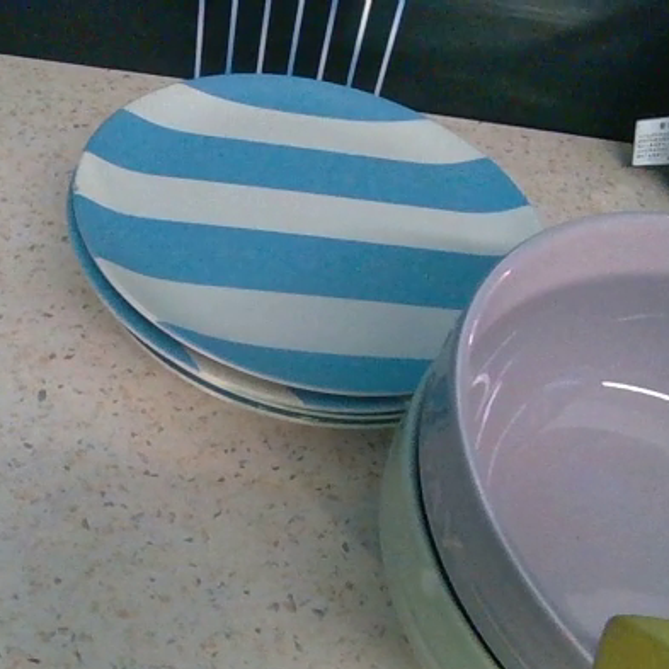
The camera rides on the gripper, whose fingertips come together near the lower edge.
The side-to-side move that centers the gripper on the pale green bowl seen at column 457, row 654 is 4.6 centimetres to the right.
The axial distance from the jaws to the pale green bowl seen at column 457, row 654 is 4.5 centimetres.
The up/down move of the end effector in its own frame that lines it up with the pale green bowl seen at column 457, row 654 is 4.9 centimetres down.
